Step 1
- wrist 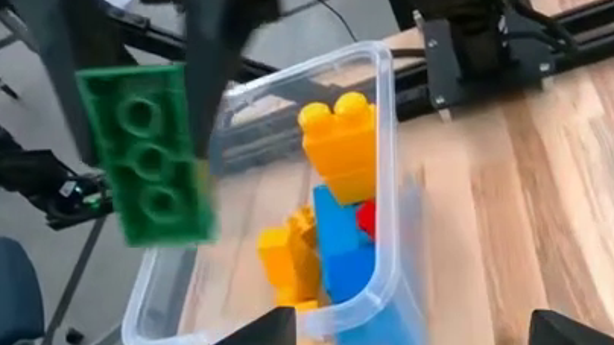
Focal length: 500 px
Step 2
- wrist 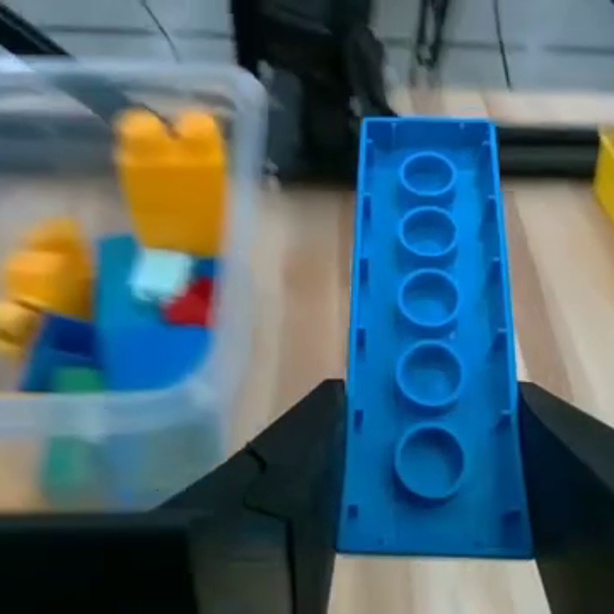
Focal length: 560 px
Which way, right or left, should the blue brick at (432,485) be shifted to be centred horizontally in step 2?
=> Left.
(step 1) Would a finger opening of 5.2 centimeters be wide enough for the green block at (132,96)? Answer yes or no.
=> Yes.
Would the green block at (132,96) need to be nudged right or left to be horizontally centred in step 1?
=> Right.
